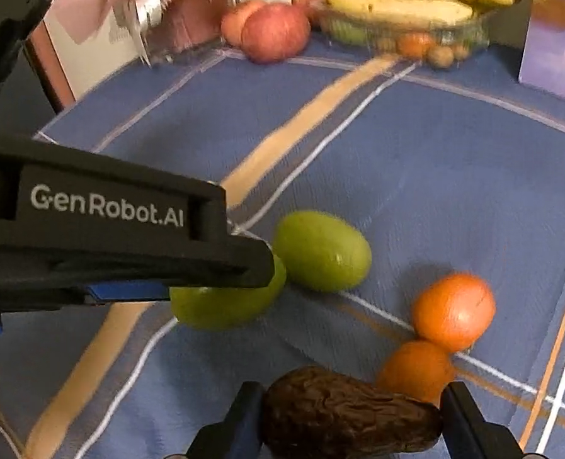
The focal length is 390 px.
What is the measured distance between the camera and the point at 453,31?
0.313 metres

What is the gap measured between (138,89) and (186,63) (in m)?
0.069

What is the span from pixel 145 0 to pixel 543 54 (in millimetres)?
407

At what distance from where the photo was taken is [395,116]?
11.27 inches

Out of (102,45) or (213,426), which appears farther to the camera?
(102,45)

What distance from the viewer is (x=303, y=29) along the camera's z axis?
1.267ft

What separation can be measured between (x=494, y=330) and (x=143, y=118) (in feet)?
1.236

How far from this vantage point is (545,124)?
255mm

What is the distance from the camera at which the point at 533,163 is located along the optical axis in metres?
0.226

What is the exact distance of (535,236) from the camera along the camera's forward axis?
7.43 inches

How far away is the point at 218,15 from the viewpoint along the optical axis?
17.94 inches

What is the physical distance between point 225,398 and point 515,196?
20.6 centimetres

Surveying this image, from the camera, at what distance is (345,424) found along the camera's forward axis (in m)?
0.095

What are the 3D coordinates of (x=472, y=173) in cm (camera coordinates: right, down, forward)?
(12.2, -4.0, 23.0)

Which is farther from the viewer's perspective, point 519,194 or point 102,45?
point 102,45

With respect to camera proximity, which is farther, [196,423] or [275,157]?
[275,157]

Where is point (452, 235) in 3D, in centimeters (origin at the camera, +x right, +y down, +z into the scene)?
(9.5, 0.2, 20.2)

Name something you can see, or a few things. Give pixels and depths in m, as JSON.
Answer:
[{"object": "dark wrinkled avocado", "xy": [346, 419], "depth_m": 0.096}, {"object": "cloth", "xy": [373, 204], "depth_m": 0.229}]
